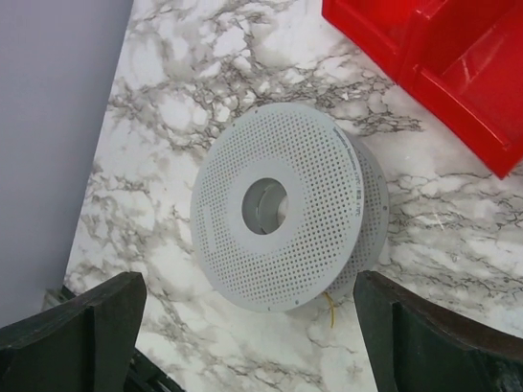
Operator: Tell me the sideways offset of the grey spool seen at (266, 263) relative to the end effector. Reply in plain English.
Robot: For the grey spool seen at (266, 263): 0.4 inches to the right.
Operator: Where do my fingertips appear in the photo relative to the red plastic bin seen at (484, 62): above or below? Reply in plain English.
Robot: The fingertips appear below the red plastic bin seen at (484, 62) in the photo.
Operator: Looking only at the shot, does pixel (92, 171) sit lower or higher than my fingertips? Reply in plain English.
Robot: Pixel (92, 171) is higher in the shot.
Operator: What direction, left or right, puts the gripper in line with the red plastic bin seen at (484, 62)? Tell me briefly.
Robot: Should be right.
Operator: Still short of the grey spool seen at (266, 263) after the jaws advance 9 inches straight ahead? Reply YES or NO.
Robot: NO
